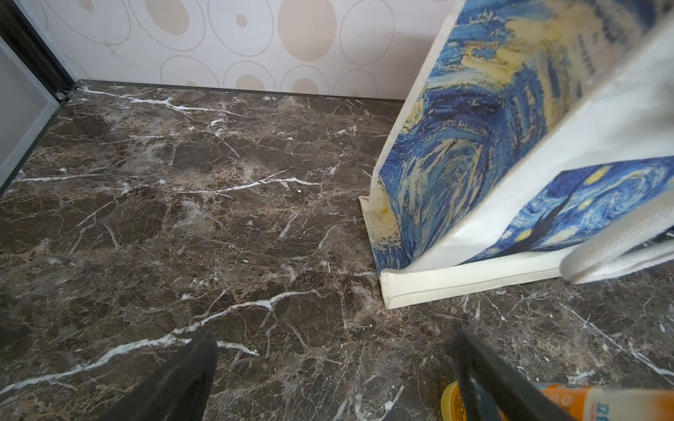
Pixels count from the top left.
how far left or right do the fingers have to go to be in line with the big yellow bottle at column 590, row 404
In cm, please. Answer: Right: 13.7 cm.
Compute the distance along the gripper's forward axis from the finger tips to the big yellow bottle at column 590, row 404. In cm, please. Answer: 0.6 cm.
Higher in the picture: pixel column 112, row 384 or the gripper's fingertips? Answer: The gripper's fingertips.
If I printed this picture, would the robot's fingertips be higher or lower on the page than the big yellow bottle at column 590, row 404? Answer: Higher.
